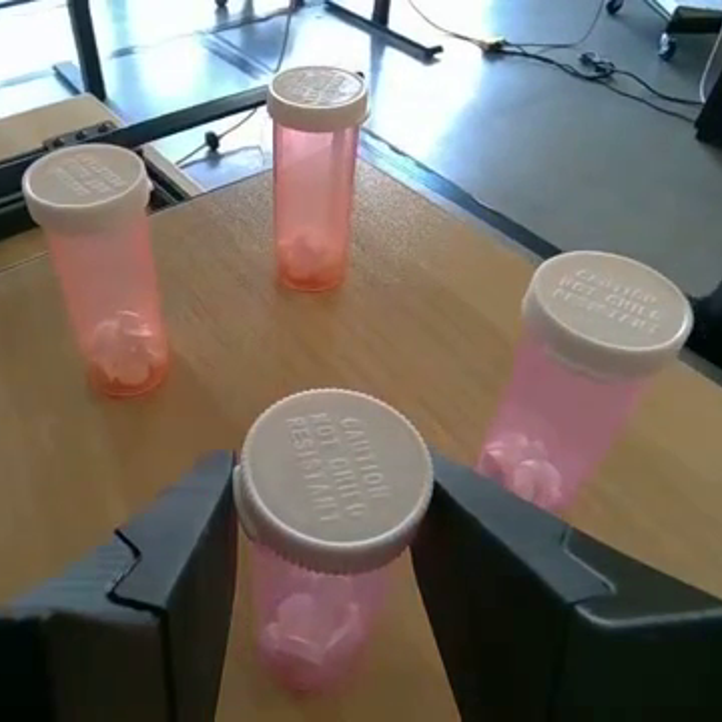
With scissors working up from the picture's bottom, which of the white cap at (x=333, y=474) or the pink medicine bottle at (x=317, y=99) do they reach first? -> the white cap
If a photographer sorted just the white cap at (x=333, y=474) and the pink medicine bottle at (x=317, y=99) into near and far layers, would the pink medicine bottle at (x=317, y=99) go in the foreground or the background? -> the background
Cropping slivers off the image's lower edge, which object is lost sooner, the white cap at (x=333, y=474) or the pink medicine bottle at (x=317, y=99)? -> the white cap
